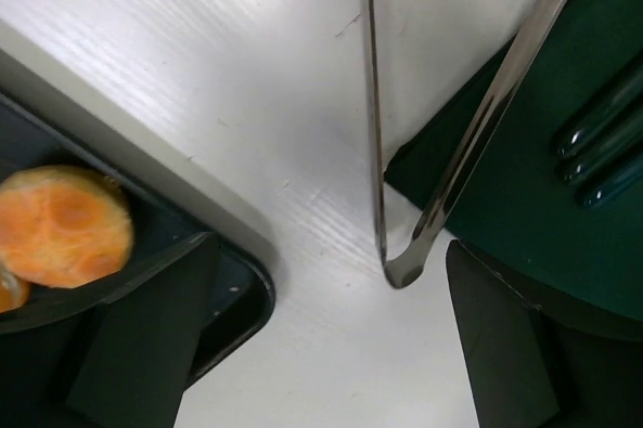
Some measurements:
### How far does the crusty orange-brown bun at (66, 225) sit to either side of the jaws in centimeters? Leave out the unit. Positive means right.
-12.2

### Current distance from fingertips to the dark green cloth at (613, 256) in centimeters? Leave out the unit.
19.5

### How far must I translate sideways so my jaws align with the dark tray at (242, 299) in centimeters? Leave out the unit. Positive means right.
-5.9

